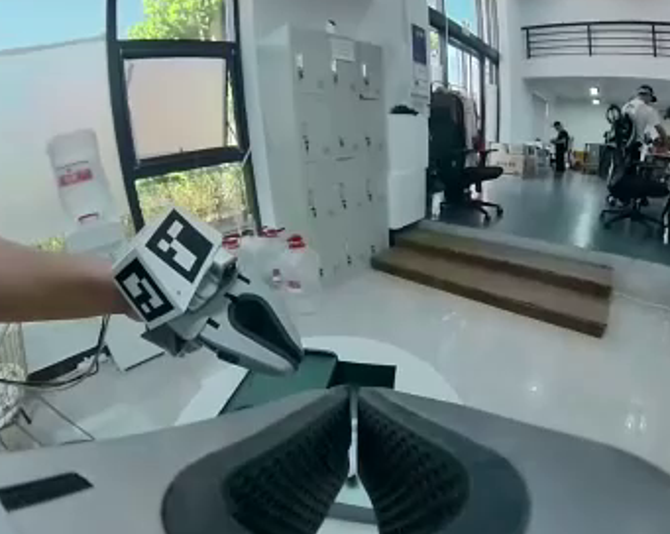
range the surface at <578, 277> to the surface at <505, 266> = 0.88 m
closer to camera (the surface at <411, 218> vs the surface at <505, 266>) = The surface at <505, 266>
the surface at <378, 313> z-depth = 3.29 m
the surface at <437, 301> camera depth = 3.35 m
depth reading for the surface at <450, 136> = 4.91 m
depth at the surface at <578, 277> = 2.76 m
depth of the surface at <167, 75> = 2.92 m
